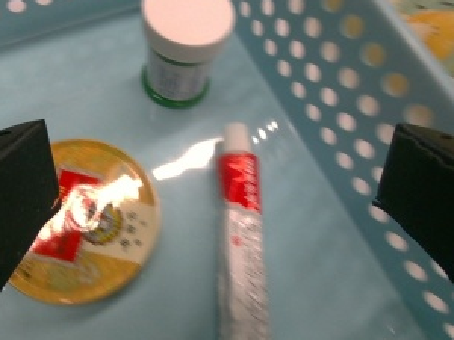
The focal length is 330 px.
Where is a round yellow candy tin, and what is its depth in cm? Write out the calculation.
Location: (91, 250)
Endpoints: (69, 303), (118, 150)
Apparent span = sqrt((118 - 69)^2 + (303 - 150)^2) = 161 px
Actual span ≈ 6.6 cm
Depth = focal length * actual span / apparent span = 330 * 6.6 / 161 = 13.5 cm
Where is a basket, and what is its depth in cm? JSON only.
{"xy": [2, 53], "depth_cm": 18.8}
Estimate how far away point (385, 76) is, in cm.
13.0
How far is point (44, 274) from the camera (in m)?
0.13
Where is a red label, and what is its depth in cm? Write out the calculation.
Location: (238, 165)
Endpoints: (238, 155), (241, 204)
Apparent span = sqrt((241 - 238)^2 + (204 - 155)^2) = 49 px
Actual span ≈ 2.4 cm
Depth = focal length * actual span / apparent span = 330 * 2.4 / 49 = 16.2 cm
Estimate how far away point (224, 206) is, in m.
0.16
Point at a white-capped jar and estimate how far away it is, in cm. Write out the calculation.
Location: (186, 8)
Endpoints: (149, 44), (223, 44)
Apparent span = 223 - 149 = 74 px
Actual span ≈ 3.3 cm
Depth = focal length * actual span / apparent span = 330 * 3.3 / 74 = 14.7 cm
